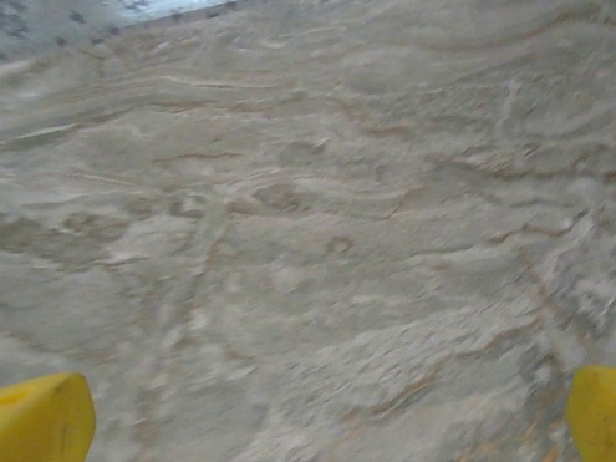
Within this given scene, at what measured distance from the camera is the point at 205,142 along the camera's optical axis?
34.1 centimetres

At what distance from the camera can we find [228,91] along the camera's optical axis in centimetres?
35.7

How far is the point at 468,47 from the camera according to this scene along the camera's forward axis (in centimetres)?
34.4

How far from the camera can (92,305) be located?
0.285 meters

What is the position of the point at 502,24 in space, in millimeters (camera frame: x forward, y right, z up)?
(348, 144, 154)

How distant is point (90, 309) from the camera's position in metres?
0.283

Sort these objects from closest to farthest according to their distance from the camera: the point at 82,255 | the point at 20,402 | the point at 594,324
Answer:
the point at 20,402, the point at 594,324, the point at 82,255

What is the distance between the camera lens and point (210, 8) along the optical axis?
1.347 ft

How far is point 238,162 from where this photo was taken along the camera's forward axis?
1.066 ft

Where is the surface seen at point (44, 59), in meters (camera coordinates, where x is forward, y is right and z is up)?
(0.422, -0.230, 0.150)

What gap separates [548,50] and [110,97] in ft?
1.070

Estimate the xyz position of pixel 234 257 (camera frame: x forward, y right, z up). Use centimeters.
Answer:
(28.5, -4.2, -1.5)

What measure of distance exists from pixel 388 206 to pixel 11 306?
23.1 cm

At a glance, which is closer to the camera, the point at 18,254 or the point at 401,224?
the point at 401,224

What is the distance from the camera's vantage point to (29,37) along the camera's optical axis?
16.42 inches

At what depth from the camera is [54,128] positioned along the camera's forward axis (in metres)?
0.370

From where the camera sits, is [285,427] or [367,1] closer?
[285,427]

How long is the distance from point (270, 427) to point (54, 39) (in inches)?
14.95

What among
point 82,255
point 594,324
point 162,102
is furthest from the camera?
point 162,102

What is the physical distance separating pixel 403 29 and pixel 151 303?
0.867 feet

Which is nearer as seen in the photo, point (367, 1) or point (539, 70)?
point (539, 70)

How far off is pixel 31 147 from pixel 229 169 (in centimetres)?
15.9

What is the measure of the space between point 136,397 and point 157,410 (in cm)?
1.4
